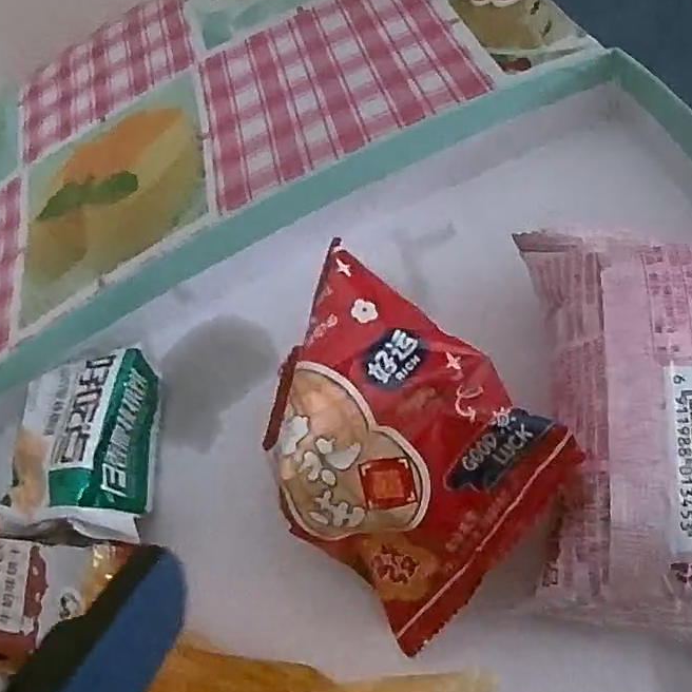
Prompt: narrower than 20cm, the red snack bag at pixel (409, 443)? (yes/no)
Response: yes

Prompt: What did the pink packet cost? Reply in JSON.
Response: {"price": null, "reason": "can't tell from the photo"}

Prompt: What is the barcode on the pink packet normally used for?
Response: It is scanned to identify the product, such as at a checkout.

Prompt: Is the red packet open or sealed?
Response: It looks sealed.

